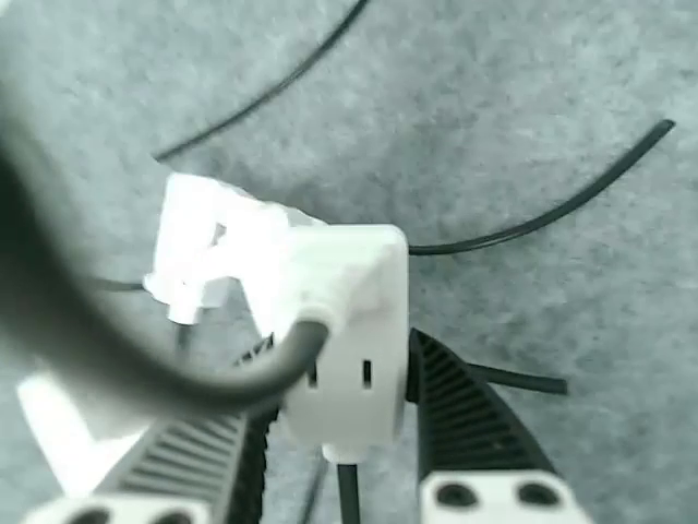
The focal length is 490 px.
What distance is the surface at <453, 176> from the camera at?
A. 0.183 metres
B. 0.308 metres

A.

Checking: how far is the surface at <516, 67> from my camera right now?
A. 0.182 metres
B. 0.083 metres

A.

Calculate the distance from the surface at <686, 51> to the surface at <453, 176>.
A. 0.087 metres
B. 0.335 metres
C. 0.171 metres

A.

